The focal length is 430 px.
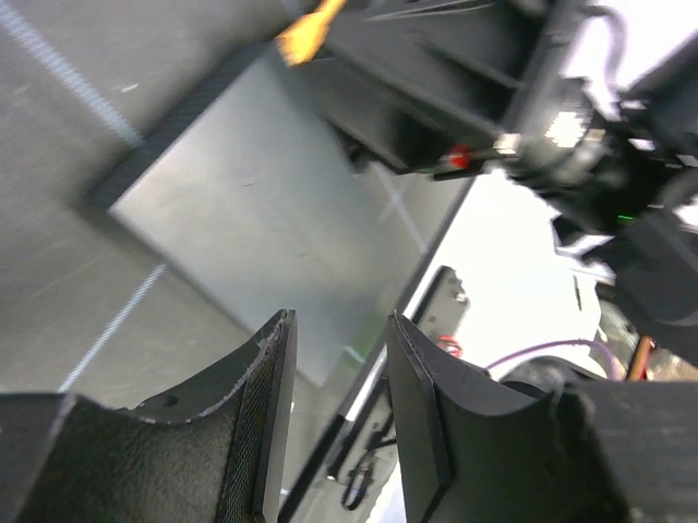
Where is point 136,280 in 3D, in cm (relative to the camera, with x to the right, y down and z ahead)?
(-9.1, 0.7, 18.3)

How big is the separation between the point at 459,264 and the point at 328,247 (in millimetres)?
200

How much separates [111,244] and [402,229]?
0.206 m

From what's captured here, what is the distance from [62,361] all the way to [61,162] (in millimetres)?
77

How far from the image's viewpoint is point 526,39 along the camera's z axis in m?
0.183

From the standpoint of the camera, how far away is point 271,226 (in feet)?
0.663

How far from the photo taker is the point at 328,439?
0.317 meters

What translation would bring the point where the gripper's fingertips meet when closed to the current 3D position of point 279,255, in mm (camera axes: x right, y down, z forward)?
(-31, -22, 61)

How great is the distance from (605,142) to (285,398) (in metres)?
0.201

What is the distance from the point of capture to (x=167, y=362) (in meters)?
0.202

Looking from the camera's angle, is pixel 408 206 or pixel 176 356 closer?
pixel 176 356

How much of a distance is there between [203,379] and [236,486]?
24 millimetres

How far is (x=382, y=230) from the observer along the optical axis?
29.8cm

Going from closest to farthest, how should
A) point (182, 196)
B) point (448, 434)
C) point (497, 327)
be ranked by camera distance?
point (448, 434) < point (182, 196) < point (497, 327)

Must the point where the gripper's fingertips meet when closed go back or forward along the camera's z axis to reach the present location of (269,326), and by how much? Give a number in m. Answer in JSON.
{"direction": "back", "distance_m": 0.025}

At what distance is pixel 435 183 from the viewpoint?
0.346m

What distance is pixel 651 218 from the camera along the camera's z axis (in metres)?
0.208

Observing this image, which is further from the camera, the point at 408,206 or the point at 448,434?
the point at 408,206

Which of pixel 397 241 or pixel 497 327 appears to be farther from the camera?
pixel 497 327

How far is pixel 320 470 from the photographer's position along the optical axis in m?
0.313

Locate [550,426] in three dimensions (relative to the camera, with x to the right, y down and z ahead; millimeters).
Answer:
(18, 15, 39)

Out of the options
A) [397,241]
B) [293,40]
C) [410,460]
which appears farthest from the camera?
[397,241]

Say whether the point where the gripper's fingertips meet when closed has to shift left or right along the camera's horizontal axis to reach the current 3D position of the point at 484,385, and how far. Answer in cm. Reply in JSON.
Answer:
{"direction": "right", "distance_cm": 2.9}

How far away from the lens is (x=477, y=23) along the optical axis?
0.175 meters

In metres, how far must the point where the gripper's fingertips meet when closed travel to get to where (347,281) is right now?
0.120

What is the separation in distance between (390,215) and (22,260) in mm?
217

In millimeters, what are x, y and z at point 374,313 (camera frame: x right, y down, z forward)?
(18, 37, 318)
